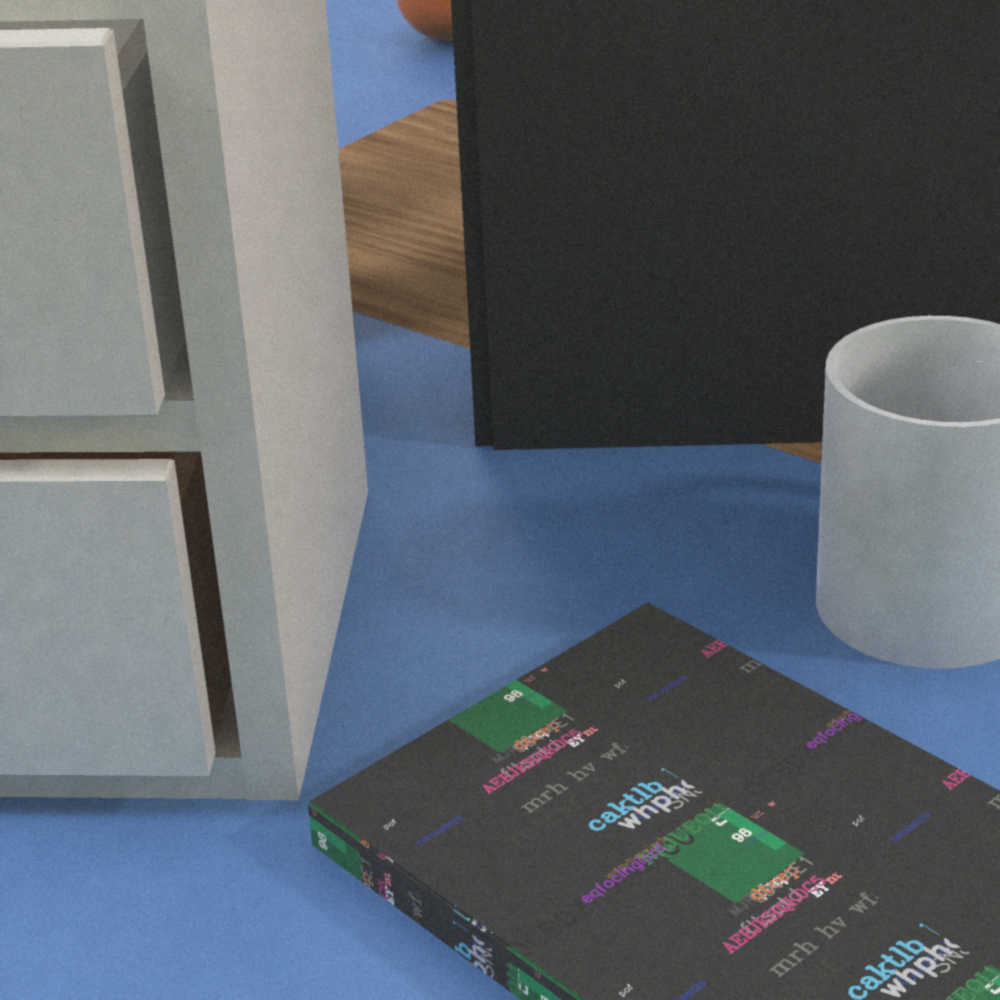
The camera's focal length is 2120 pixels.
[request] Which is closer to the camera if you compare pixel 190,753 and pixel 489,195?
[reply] pixel 190,753
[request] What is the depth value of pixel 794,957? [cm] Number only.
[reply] 60.1
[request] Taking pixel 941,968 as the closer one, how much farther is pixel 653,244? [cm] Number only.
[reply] 24.3
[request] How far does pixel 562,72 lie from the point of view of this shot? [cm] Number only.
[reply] 80.2
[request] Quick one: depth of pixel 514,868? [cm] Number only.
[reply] 63.8
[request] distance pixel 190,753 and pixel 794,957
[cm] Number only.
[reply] 20.3
